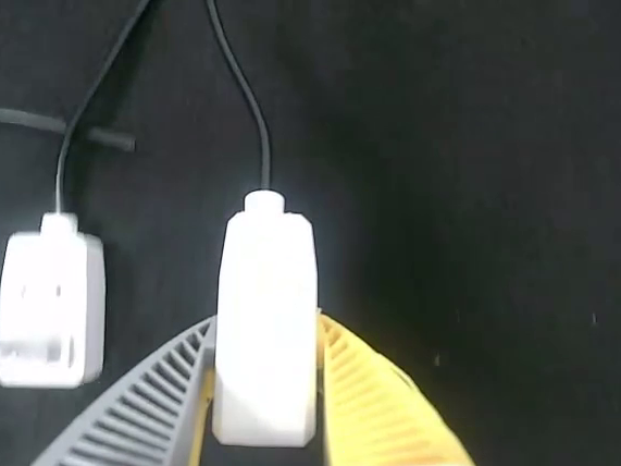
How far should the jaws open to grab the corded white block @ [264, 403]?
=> 23 millimeters.
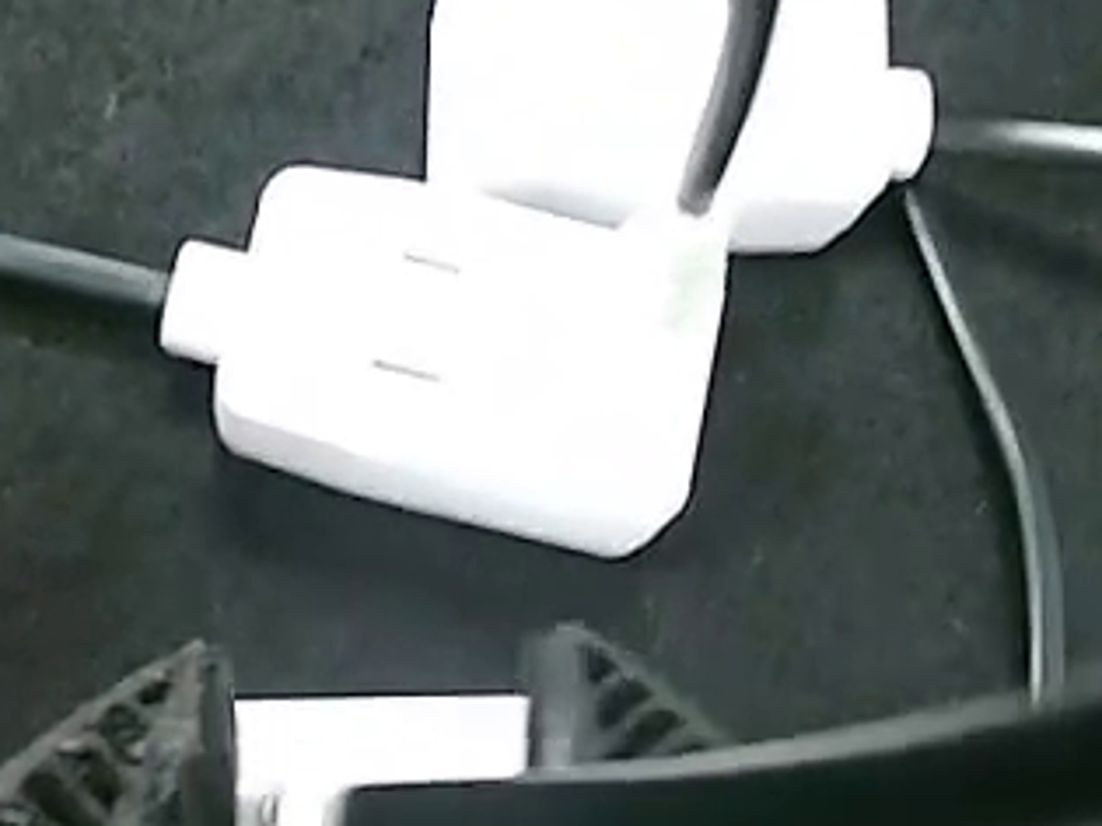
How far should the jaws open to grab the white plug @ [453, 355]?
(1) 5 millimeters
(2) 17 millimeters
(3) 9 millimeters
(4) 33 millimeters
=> (4)
